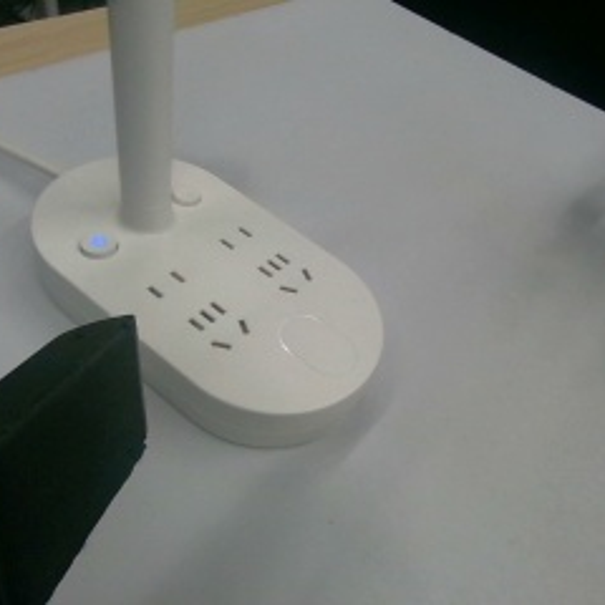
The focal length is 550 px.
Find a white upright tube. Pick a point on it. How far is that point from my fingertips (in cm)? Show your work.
Where the fingertips would meet: at (382, 339), depth: about 11.4 cm
White upright tube: at (142, 107), depth: about 20.6 cm
Ahead = object depth - fingertip depth = 20.6 - 11.4 = 9.2 cm
Right of the fingertips: about -8.3 cm
Down from the fingertips: about -8.2 cm
Total distance = sqrt(ahead^2 + right^2 + down^2) = sqrt(9.2^2 + (-8.3)^2 + (-8.2)^2) = 14.9 cm
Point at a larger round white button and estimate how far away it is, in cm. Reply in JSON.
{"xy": [311, 344], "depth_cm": 23.3}
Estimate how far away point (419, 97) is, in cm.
46.8
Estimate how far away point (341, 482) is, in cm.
22.9
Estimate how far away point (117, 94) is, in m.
0.21
